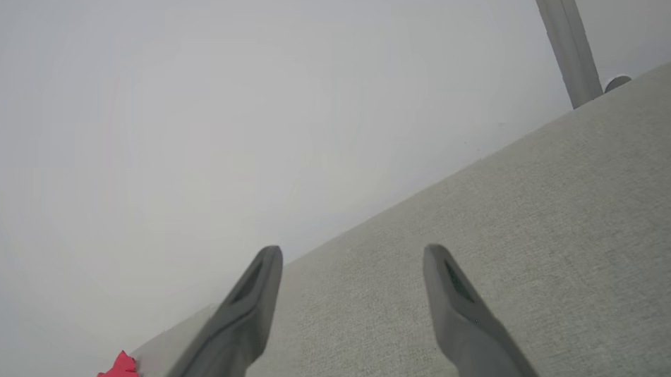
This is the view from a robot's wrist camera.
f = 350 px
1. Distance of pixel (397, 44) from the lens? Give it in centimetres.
50.0 centimetres
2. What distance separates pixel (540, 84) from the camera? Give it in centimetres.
51.3 centimetres
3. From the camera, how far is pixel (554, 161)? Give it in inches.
12.9 inches
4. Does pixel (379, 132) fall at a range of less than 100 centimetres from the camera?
Yes
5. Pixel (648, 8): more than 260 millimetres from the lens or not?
Yes
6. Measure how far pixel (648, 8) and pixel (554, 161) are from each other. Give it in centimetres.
38.8 centimetres
